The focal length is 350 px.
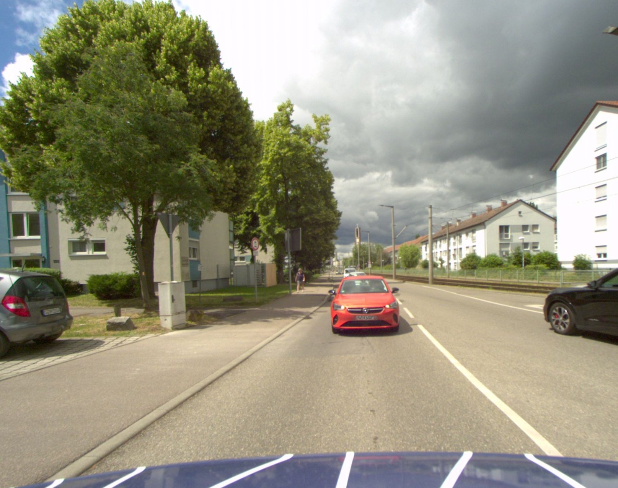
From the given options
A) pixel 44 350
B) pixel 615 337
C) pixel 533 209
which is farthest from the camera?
pixel 533 209

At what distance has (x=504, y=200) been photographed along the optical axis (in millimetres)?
54844

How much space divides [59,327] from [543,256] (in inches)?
1582

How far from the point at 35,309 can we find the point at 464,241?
211 feet

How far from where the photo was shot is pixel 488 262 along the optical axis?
39536 millimetres

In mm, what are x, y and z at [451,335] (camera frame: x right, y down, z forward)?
(3528, 2244, 7989)

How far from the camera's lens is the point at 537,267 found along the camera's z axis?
29663 millimetres

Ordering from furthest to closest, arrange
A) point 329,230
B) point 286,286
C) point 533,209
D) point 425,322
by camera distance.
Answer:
point 533,209, point 329,230, point 286,286, point 425,322

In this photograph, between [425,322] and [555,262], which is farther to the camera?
[555,262]

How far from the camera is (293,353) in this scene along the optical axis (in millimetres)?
7274

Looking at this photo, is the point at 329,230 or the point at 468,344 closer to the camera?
the point at 468,344

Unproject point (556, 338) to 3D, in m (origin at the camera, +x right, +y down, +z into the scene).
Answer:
(5.58, 2.10, 7.02)

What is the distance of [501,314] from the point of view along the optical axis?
10.8 metres

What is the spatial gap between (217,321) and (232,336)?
2.89 m

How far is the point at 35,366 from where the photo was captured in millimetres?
6723

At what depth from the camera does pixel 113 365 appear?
6500mm

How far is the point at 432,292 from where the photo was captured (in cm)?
2092

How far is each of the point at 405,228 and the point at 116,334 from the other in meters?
39.9

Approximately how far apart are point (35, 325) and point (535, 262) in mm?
41080

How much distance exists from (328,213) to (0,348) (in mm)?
26909

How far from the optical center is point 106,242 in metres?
22.3

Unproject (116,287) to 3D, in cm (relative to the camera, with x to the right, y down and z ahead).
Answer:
(-932, 224, 1850)

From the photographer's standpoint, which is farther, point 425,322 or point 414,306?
point 414,306
